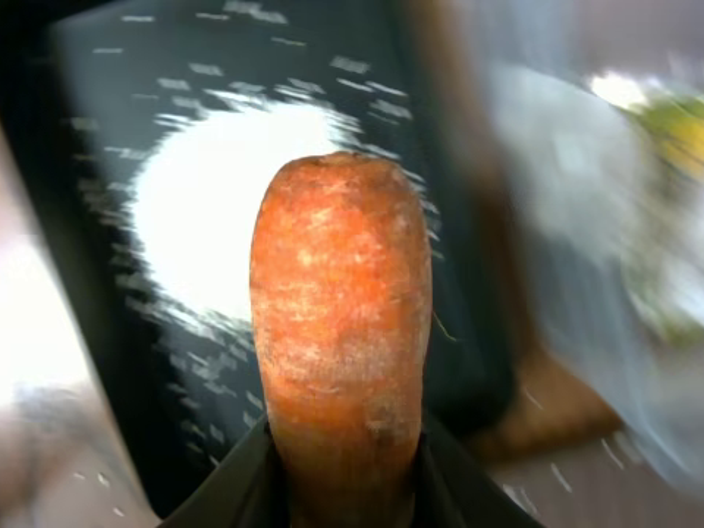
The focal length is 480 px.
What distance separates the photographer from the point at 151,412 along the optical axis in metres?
0.251

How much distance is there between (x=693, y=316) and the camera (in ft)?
0.896

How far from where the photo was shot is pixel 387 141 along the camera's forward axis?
251 mm

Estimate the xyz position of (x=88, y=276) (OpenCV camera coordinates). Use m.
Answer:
(-0.135, 0.006, 0.241)

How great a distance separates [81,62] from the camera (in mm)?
237

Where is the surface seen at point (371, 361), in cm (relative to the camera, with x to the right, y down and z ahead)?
(0.3, 1.4, 6.8)

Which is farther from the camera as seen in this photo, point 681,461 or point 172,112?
point 681,461

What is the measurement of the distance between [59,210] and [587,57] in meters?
0.285

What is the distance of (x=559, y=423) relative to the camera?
0.277 m

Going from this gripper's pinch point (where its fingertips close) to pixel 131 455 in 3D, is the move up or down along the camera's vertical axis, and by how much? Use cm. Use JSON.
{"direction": "down", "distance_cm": 6.0}

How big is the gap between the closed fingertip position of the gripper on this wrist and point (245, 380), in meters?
0.177

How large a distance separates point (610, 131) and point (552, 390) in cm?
14.8

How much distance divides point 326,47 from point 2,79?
0.511ft

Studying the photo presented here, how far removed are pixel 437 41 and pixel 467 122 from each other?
4.4 centimetres

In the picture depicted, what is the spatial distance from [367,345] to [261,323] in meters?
0.018

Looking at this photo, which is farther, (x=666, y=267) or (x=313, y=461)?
(x=666, y=267)

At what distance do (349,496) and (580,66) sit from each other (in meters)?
0.258

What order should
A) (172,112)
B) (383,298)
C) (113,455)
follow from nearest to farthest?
(383,298) → (172,112) → (113,455)

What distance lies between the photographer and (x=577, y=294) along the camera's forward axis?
26.8 cm

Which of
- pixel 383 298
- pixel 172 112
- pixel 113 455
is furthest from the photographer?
pixel 113 455

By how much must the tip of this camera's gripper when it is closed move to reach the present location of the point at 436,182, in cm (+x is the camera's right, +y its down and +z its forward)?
(4.8, -7.7, 16.0)

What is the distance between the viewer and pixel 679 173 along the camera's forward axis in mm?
261

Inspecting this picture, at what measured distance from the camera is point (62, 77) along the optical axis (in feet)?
0.777

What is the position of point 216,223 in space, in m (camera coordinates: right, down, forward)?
(-0.071, -0.021, 0.249)

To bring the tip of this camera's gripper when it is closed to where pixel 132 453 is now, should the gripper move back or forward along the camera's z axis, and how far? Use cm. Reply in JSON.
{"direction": "forward", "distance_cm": 13.6}

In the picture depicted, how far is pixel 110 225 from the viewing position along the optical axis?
246 millimetres

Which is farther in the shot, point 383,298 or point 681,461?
point 681,461
